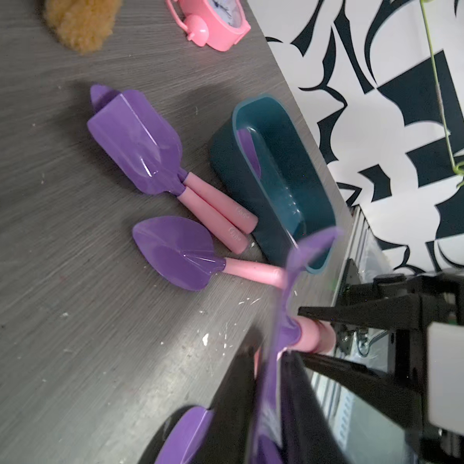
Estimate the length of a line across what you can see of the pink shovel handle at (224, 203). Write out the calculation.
True size ≈ 10.1 cm
Edge pixels: (187, 174), (254, 228)
Size in the image = √((254 − 187)² + (228 − 174)²) = 86 px
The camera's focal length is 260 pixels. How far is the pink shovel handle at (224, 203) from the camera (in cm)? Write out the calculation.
Distance from the camera = focal length × true size ÷ size in the image = 260 × 10.1 ÷ 86 = 30.5 cm
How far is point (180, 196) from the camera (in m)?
0.29
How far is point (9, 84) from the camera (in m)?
0.20
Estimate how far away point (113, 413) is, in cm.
20.1
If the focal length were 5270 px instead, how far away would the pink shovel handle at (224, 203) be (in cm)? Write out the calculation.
Distance from the camera = focal length × true size ÷ size in the image = 5270 × 10.1 ÷ 86 = 618.9 cm
